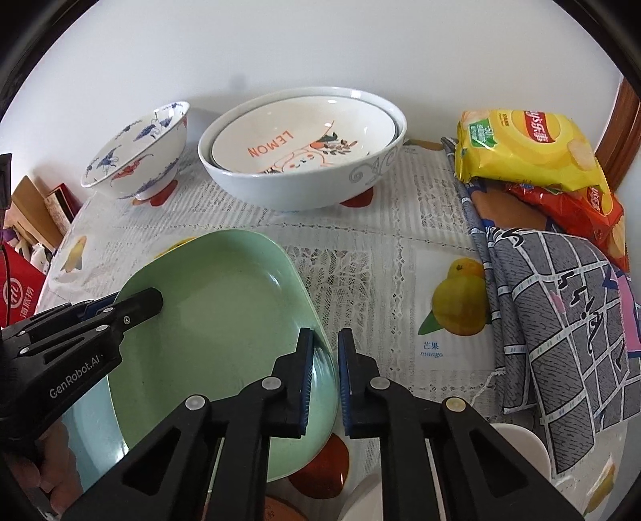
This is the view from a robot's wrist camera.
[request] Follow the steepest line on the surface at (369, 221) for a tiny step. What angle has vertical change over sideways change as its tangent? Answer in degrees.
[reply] 0
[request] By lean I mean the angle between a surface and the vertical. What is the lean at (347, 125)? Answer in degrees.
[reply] 34
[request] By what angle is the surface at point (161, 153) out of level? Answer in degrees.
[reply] 67
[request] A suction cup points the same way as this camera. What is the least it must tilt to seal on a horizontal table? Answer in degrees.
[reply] 33
